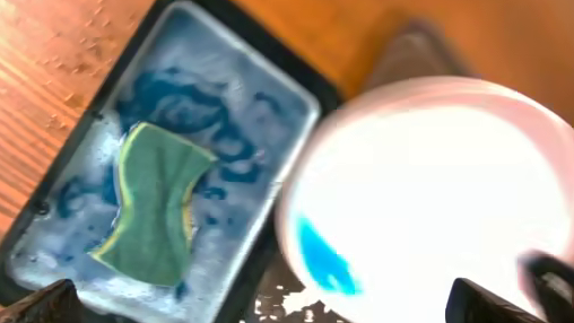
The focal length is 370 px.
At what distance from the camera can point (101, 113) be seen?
10.95 inches

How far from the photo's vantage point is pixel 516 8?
21.06 inches

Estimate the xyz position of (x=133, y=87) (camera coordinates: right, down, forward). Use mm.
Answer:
(-123, -60, 289)

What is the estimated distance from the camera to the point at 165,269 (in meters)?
0.28

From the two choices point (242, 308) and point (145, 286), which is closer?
point (145, 286)

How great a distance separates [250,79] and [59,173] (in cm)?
17.6

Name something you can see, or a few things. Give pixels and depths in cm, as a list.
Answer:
- plate [445, 191]: 24.6 cm
- sponge [154, 201]: 27.8 cm
- basin [241, 99]: 33.3 cm

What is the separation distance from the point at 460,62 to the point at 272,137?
0.892 feet

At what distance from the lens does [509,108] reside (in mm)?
221

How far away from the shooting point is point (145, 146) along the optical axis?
0.27m

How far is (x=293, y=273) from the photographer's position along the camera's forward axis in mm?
369

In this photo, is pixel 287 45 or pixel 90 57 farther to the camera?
pixel 287 45

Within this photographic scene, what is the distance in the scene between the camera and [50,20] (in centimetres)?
26.1

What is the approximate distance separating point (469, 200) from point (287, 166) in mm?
164

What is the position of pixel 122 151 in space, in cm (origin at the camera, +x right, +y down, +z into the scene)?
(-12.5, -0.7, 27.1)

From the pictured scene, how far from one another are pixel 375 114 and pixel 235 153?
0.15 m

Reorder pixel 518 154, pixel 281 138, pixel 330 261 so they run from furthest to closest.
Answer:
pixel 281 138 > pixel 330 261 > pixel 518 154

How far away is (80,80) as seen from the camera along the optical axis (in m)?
0.27
